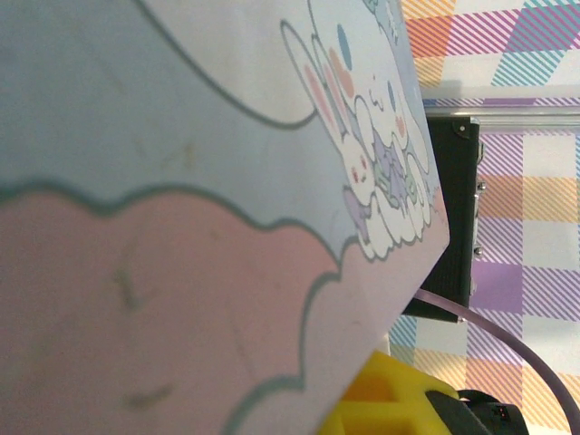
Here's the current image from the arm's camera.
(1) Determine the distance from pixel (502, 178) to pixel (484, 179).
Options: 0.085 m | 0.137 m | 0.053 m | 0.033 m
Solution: 0.033 m
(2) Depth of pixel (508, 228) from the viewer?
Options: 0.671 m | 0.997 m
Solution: 0.671 m
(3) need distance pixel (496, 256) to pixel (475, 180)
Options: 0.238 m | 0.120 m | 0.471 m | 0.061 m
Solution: 0.238 m
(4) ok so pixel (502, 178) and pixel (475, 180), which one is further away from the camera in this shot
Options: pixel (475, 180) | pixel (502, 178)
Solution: pixel (502, 178)
